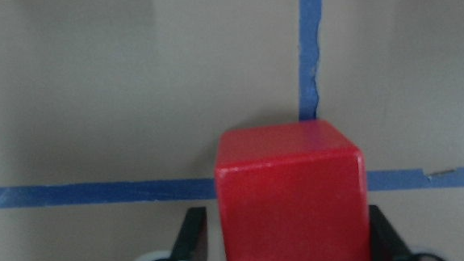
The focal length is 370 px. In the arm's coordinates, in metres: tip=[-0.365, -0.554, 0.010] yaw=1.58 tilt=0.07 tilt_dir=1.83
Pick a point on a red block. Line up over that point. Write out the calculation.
Red block: at (292, 181)
Spot straight below the gripper: (281, 224)
Offset right in the image ≈ -0.001 m
Offset up in the image ≈ 0.031 m
Image right, in the arm's axes = (cos(yaw), sin(yaw)) = (cos(1.58), sin(1.58)) = (-0.009, 1.000)
Image up, in the arm's axes = (-sin(yaw), cos(yaw)) = (-1.000, -0.009)
Move = offset right * image right + offset up * image up = -0.001 * (-0.009, 1.000) + 0.031 * (-1.000, -0.009) = (-0.031, -0.001) m
New position = tip + move = (-0.365, -0.554) + (-0.031, -0.001) = (-0.396, -0.555) m
Distance to move = sqrt((-0.031)^2 + (-0.001)^2) = 0.031 m
Already lined up (within 0.02 m)? 0.031 >= 0.02, so no
